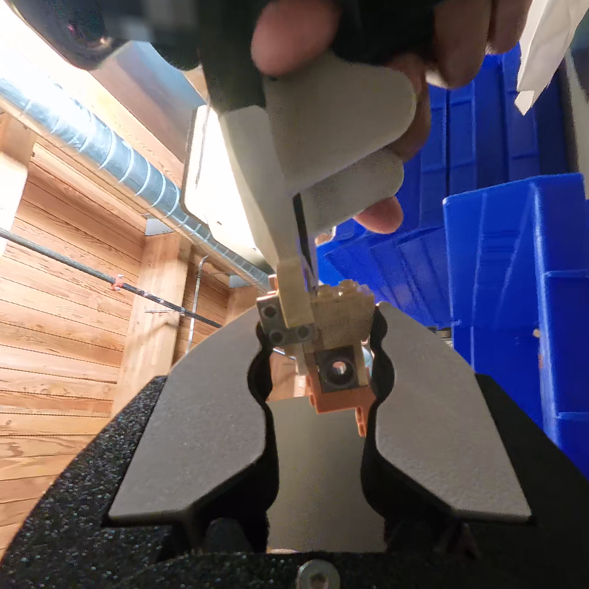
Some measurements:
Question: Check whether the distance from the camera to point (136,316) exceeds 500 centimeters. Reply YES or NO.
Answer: NO

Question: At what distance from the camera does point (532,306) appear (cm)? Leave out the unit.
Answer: 36.7

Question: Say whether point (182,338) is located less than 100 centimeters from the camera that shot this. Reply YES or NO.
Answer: NO

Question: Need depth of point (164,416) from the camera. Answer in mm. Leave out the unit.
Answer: 81

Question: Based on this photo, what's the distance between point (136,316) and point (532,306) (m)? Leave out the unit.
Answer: 3.111

